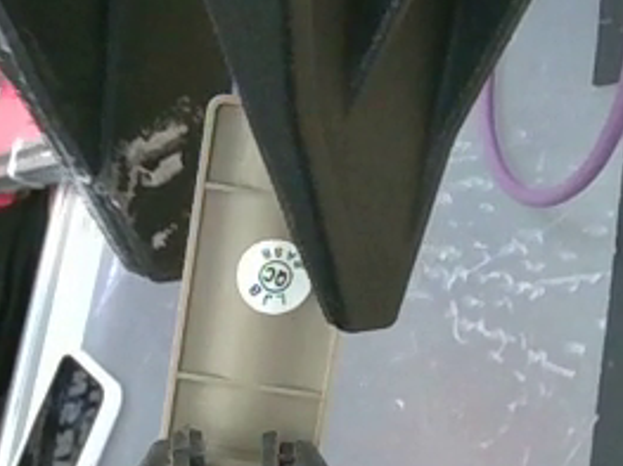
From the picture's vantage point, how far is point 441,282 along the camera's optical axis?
475 millimetres

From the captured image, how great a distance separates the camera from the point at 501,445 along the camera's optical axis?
427 millimetres

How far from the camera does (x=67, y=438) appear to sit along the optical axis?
0.659 metres

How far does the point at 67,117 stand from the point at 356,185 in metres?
0.042

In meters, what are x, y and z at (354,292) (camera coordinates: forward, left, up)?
(0.133, -0.005, -0.008)

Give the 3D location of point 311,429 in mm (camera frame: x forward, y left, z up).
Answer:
(150, 0, -28)

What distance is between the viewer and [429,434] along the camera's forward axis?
1.497 ft

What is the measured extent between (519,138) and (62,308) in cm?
39.4

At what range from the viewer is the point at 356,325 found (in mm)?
135

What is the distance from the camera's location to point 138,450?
0.615 meters

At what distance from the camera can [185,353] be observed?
15.0 centimetres

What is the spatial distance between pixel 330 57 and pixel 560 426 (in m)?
0.322

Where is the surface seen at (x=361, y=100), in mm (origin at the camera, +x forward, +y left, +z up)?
(124, -6, 16)

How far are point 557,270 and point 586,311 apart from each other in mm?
23

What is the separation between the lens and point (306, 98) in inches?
4.44

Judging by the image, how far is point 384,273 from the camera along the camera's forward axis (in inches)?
5.40
